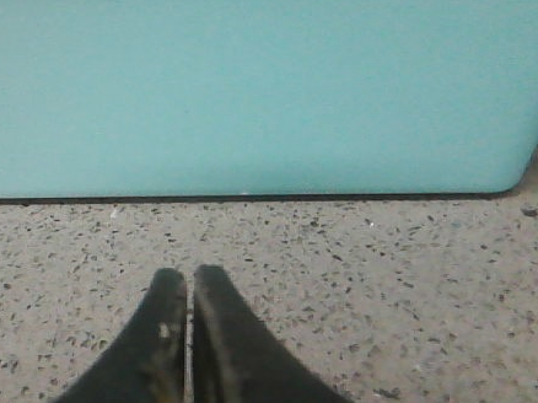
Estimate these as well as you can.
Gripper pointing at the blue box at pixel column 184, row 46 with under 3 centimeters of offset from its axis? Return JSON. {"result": false}
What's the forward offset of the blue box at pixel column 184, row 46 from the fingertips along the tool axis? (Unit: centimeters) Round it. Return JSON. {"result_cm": 8}
